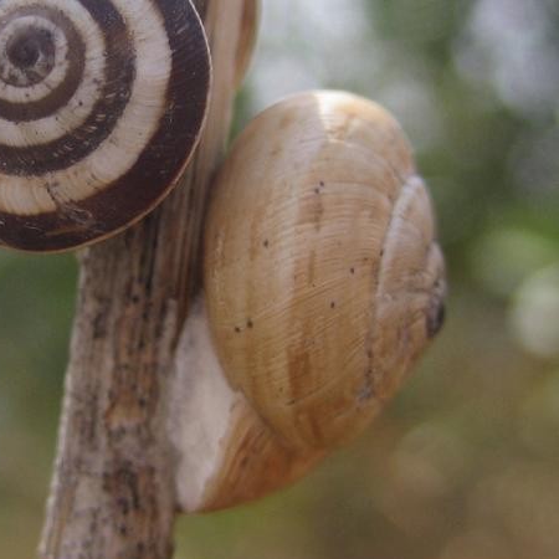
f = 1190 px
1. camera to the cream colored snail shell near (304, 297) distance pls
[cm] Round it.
Close to 5 cm.
